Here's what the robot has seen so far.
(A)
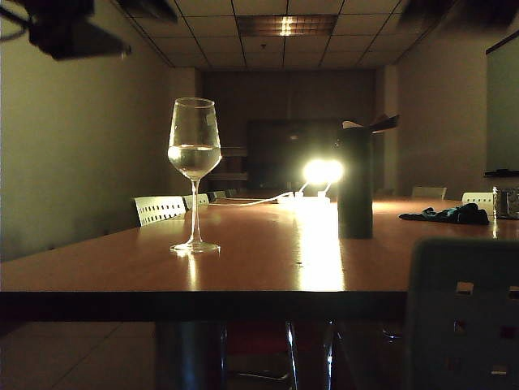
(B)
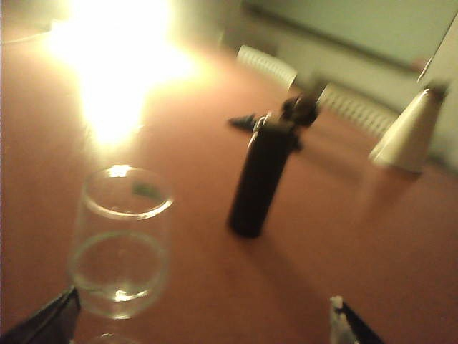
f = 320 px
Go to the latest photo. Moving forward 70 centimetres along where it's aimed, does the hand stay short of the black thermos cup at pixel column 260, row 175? no
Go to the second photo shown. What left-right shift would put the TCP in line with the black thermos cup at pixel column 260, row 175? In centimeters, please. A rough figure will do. 4 right
